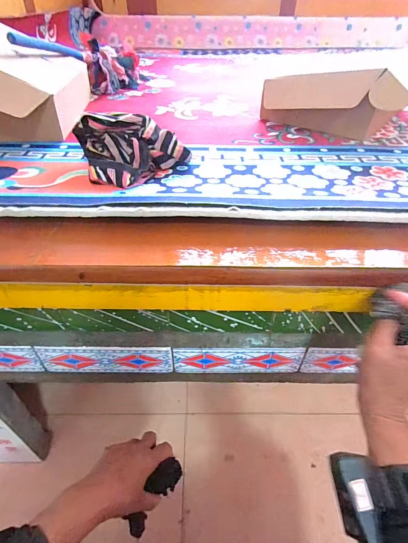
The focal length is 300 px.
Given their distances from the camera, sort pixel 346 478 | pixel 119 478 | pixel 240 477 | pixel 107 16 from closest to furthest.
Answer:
1. pixel 346 478
2. pixel 119 478
3. pixel 240 477
4. pixel 107 16

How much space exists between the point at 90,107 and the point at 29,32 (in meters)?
0.629

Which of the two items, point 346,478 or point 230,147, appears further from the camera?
point 230,147

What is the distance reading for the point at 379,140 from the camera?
66.2 cm

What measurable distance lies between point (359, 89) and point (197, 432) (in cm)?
88.6

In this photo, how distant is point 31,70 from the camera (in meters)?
0.631

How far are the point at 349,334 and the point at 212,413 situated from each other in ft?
1.784

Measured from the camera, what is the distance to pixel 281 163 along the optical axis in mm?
553

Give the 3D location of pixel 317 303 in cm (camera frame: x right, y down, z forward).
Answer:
(14.2, 4.0, 38.0)

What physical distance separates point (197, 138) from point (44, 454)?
0.862 meters

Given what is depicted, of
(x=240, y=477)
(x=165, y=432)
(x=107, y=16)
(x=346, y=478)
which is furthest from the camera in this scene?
(x=107, y=16)

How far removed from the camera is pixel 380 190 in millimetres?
455

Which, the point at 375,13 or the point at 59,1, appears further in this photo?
the point at 375,13

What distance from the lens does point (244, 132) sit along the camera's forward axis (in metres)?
0.695

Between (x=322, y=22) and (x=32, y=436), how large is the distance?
232.8 cm

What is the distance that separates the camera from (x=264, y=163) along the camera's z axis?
1.817 feet

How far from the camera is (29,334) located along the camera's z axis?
17.45 inches

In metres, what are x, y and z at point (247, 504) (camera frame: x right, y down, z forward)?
(0.100, 0.539, 0.700)

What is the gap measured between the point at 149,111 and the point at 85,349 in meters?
0.641

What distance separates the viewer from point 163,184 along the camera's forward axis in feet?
1.524

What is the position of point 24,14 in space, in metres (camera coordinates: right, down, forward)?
(-0.650, -0.929, 1.097)

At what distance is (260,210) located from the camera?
14.76 inches

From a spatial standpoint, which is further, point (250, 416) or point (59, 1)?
point (59, 1)
